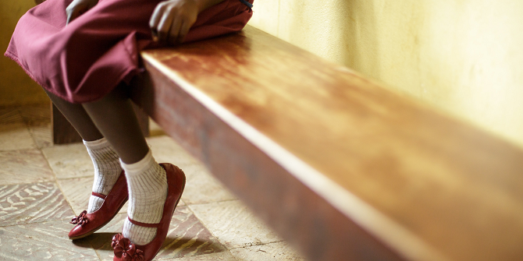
Question: open gripper how much for the red mary jane shoe near (102, 213)?
[A] 6 cm [B] 10 cm
Answer: [A]

Question: Does the white ribbed sock near (144, 198) fit in 4 cm of space side to side?
[A] No [B] Yes
Answer: [A]

Question: From the camera, how far is the white ribbed sock near (144, 198)?
[A] 113 cm [B] 77 cm [C] 36 cm [D] 53 cm
Answer: [A]

